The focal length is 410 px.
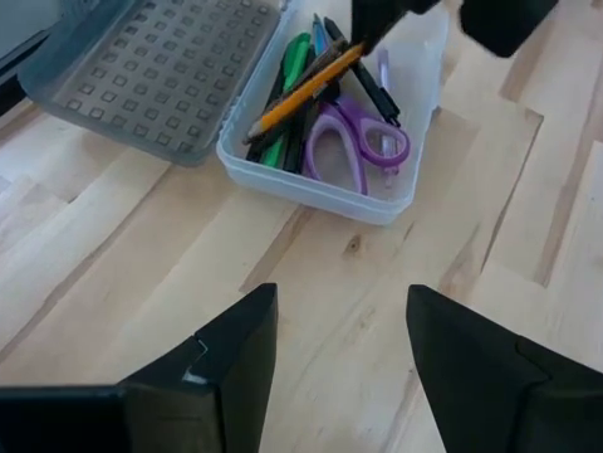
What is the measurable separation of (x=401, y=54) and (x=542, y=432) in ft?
1.198

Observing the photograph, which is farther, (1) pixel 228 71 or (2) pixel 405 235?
(1) pixel 228 71

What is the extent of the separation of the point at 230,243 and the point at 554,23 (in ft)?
1.294

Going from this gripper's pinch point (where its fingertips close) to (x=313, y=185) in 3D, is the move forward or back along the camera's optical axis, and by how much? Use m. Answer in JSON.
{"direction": "forward", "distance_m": 0.151}

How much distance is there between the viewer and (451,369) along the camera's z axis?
79 millimetres

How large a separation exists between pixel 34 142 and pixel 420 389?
314mm

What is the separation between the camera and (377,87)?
0.324 m

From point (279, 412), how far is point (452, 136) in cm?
24.4

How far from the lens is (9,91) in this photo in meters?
0.310

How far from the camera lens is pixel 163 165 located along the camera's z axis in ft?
0.973

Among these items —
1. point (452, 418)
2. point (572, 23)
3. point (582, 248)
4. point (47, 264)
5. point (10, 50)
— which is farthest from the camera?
point (572, 23)

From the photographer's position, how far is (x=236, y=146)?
0.293 m

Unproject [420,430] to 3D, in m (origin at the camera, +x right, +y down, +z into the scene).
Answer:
(0.067, 0.116, 0.227)

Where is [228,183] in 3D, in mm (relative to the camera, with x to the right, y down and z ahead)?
(-53, -31, 293)

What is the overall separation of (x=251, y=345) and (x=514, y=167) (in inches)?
12.14

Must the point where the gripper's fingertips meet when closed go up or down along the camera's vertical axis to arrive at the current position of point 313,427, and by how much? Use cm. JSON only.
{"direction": "down", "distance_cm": 9.1}

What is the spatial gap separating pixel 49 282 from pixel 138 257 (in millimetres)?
55

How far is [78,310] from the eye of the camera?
246mm

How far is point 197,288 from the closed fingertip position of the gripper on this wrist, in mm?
167

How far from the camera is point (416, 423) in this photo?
228mm

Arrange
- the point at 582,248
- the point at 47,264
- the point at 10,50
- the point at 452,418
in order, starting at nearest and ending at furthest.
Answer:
the point at 452,418 → the point at 47,264 → the point at 582,248 → the point at 10,50

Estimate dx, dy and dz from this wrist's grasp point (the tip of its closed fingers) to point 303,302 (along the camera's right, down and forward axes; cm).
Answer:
(-1.0, 2.8, 14.7)

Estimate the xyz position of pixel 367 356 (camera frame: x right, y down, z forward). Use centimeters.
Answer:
(4.0, 7.8, 24.4)

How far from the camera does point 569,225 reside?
296mm

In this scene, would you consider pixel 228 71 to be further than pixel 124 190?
Yes

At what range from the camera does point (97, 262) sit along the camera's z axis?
0.260 meters

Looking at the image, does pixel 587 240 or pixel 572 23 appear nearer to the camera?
pixel 587 240
